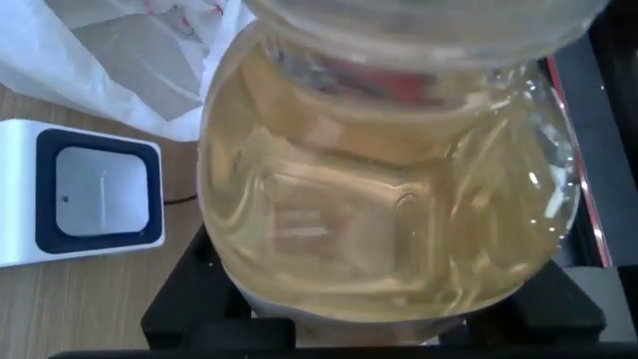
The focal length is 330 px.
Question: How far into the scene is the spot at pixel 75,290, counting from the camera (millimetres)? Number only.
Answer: 274

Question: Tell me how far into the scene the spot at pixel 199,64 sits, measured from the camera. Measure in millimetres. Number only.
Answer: 456

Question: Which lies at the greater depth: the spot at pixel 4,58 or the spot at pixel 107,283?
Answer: spot at pixel 107,283

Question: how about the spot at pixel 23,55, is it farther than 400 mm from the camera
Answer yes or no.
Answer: No.

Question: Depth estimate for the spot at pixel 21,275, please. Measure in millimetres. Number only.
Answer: 242

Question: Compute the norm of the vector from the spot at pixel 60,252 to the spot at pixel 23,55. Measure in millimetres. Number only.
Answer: 133

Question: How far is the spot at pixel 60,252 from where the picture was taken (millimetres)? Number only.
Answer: 218

